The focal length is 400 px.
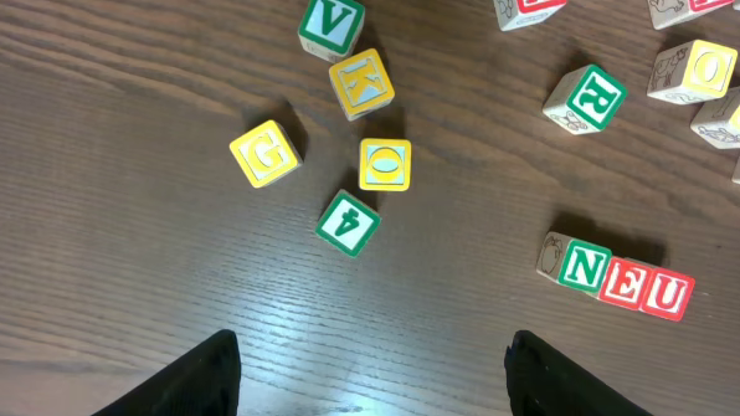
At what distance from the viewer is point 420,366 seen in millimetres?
284

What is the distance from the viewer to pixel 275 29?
0.836 ft

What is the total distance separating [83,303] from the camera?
26.5 cm

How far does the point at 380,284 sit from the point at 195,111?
0.17m

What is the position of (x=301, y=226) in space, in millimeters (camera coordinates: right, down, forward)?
(-46, 12, 268)

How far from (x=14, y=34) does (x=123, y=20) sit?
6.6 centimetres

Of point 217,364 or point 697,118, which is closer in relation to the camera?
point 217,364

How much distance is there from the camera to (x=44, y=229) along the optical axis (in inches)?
10.16

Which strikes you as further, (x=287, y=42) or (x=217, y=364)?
(x=287, y=42)

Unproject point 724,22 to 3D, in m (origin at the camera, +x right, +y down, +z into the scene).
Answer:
(0.241, -0.126, 0.272)

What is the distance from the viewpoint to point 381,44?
0.26 meters

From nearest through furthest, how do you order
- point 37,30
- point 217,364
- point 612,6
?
1. point 217,364
2. point 37,30
3. point 612,6

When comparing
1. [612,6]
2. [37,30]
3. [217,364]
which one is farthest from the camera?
[612,6]

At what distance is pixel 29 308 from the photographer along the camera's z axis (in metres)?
0.26

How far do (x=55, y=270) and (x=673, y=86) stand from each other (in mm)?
413

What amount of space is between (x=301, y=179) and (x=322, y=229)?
0.144 ft

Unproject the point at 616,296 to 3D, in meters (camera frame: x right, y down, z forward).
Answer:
(0.158, 0.056, 0.255)

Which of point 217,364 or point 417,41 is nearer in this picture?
point 217,364

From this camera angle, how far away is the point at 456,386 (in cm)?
28.7

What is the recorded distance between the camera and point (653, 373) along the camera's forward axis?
0.29m

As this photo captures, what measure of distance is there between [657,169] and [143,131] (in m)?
0.35

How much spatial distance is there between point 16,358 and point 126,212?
0.12 meters

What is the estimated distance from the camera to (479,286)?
280mm
